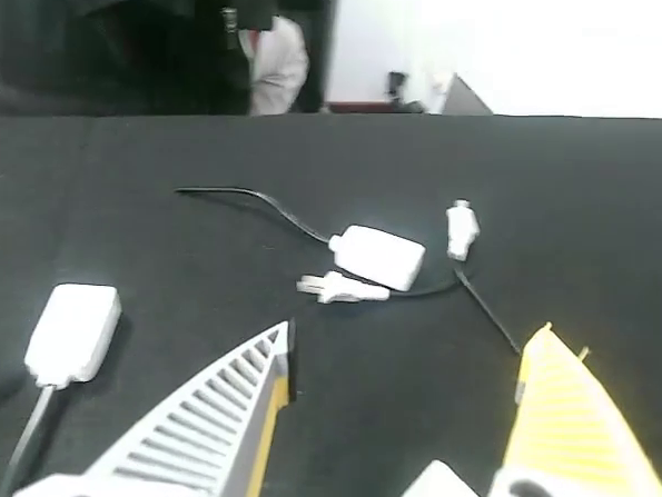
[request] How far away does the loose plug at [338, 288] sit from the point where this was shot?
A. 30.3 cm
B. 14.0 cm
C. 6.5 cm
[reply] A
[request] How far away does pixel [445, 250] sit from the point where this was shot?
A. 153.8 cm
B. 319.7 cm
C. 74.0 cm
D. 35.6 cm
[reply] D
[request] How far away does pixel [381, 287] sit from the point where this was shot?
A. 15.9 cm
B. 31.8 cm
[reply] B
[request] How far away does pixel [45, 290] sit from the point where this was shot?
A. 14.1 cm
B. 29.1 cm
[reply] B
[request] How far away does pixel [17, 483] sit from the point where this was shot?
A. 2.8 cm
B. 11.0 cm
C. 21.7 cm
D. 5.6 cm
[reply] C
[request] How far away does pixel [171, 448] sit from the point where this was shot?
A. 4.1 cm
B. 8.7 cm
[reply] B
